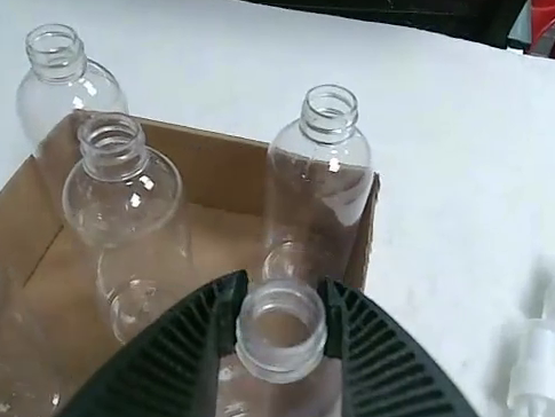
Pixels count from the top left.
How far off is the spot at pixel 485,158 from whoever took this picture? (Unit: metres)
0.351 m.
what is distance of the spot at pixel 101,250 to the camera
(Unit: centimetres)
18.9 cm.
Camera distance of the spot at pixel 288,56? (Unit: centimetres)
41.8 cm.
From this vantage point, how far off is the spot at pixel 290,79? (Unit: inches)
15.6 in.
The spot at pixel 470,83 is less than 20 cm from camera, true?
No.
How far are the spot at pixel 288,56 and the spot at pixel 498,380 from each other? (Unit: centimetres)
28.6 cm.
